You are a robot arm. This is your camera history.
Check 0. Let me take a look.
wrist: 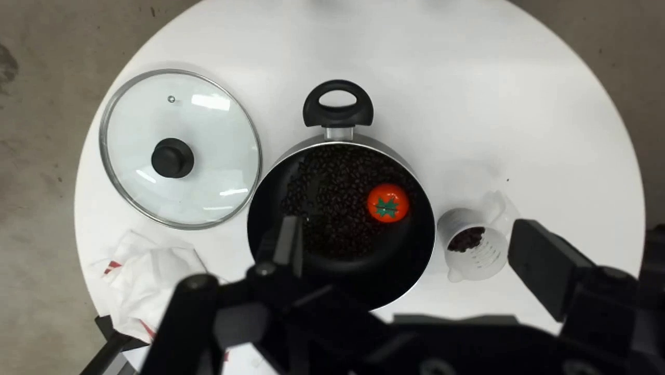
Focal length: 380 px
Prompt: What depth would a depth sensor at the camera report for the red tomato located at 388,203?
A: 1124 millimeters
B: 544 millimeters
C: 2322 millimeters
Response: B

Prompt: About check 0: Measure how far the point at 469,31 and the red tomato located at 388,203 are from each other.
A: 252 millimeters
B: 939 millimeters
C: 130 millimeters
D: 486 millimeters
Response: A

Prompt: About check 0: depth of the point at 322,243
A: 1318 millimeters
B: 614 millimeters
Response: B

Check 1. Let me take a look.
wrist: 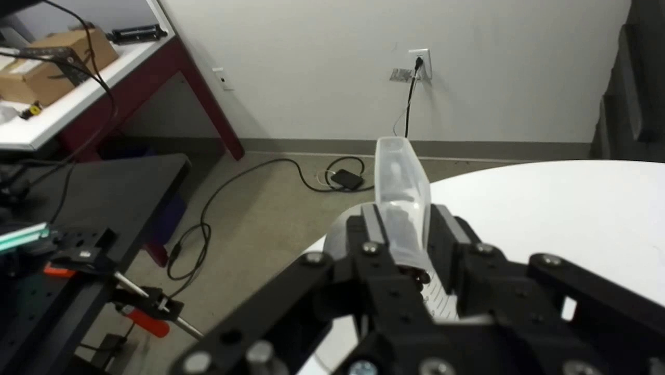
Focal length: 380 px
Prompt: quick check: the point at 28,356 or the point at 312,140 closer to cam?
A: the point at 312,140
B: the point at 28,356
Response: B

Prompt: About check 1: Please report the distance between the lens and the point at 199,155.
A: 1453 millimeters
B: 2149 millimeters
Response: B

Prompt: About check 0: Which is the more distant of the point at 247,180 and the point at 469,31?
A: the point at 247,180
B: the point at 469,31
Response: A

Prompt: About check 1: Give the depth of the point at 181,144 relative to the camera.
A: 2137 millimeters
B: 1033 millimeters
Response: A

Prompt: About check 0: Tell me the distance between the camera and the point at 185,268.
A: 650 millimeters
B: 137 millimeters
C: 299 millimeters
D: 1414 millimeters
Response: A

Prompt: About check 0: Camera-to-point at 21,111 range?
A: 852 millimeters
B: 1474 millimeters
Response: B

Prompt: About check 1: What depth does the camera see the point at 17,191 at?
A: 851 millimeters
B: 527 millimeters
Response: B

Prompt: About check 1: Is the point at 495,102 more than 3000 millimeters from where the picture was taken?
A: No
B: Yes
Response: A

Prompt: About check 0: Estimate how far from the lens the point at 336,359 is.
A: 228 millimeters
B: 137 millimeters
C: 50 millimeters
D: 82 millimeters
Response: D

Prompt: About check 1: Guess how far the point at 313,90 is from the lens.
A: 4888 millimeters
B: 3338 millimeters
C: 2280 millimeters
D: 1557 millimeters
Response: D

